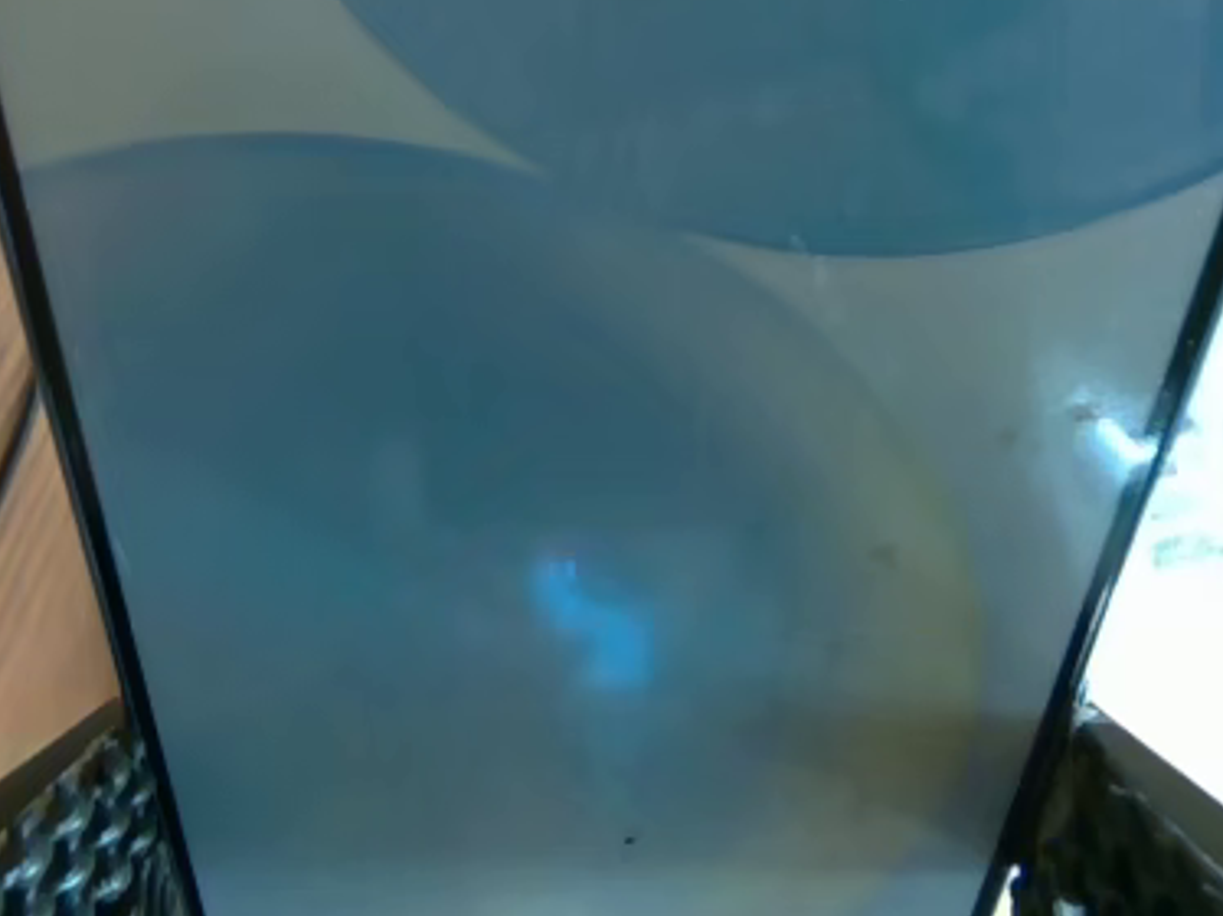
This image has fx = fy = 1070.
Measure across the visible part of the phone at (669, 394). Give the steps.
True size: about 7.4 cm
Endpoints: (47, 394), (1182, 394)
Size in pixels = 1182 - 47 = 1135 px
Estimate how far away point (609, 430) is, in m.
0.071
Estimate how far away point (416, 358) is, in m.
0.069
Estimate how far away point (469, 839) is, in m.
0.091
